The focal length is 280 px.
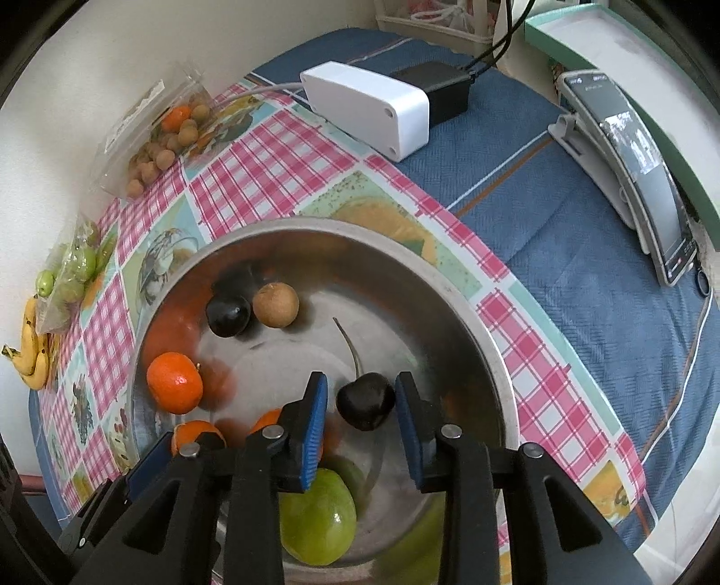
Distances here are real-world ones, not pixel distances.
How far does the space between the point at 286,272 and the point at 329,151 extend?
104mm

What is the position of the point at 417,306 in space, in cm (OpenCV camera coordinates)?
(2.6, -0.1, 12.0)

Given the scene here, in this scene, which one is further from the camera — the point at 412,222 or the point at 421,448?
the point at 412,222

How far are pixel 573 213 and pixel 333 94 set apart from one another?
18.4 centimetres

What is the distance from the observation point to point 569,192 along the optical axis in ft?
0.444

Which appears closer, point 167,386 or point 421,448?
point 421,448

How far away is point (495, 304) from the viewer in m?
0.131

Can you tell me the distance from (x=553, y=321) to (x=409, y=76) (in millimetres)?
188

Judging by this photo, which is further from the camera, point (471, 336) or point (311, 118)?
point (311, 118)

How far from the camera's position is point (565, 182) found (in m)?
0.137

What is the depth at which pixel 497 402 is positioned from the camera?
93 mm

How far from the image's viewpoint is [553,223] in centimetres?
13.3

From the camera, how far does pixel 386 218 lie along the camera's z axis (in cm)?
15.8

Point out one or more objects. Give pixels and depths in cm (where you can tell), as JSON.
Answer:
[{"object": "stand", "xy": [592, 166]}, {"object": "stemmed dark cherry", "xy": [366, 401], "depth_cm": 11.4}, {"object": "green fruit", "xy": [317, 518], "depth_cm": 9.5}, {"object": "white box", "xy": [365, 108], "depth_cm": 14.3}, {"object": "steel bowl", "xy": [477, 324], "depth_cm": 10.1}]

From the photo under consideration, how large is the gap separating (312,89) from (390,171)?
0.338 feet

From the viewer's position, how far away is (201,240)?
19.1 centimetres

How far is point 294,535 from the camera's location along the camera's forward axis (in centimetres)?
9.3

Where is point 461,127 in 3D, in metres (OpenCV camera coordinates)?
(0.078, -0.137, 0.164)
